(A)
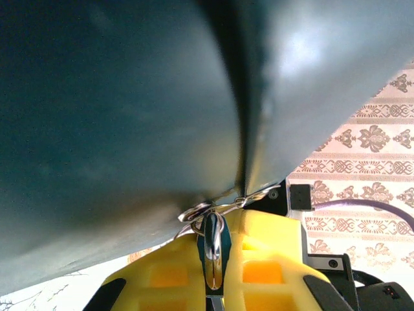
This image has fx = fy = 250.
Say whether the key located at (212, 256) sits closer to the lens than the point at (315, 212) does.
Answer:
Yes.
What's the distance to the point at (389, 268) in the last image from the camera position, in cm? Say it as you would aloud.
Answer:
Fifty-eight centimetres.
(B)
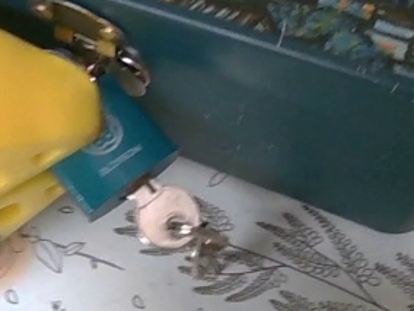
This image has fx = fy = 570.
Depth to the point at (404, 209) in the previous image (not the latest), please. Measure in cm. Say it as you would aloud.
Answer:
Fifty-nine centimetres.
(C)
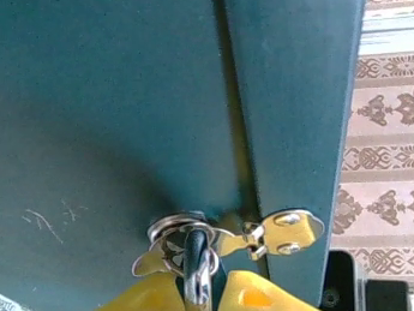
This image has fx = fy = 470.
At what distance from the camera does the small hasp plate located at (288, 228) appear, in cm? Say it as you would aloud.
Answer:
Nine centimetres.
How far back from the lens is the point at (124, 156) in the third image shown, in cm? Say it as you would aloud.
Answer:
Seven centimetres.
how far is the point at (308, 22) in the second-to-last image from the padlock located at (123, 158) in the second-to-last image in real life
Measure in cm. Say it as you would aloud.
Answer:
Five centimetres.
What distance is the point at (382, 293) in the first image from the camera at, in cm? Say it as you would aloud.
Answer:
Twenty centimetres.
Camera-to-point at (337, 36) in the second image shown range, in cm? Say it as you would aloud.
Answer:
Ten centimetres.
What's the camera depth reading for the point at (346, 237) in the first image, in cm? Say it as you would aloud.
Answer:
Sixty centimetres.
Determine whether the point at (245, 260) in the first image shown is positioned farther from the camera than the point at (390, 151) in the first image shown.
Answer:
No.
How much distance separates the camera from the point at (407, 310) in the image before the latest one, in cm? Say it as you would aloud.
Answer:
Fifteen centimetres.
